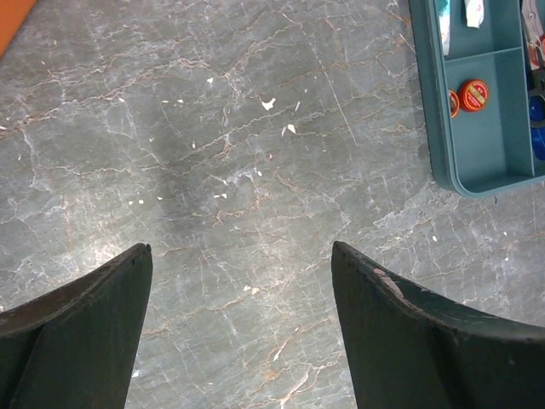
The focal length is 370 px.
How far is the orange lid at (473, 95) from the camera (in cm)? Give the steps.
True size ≈ 2.6 cm
Edge pixels: (473, 79), (473, 112)
Size in pixels = 112 − 79 = 33 px
Distance = focal length × true size / size in pixels = 370 × 2.6 / 33 = 29.2 cm
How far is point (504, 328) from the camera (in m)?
0.067
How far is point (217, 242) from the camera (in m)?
0.280
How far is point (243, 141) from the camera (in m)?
0.275
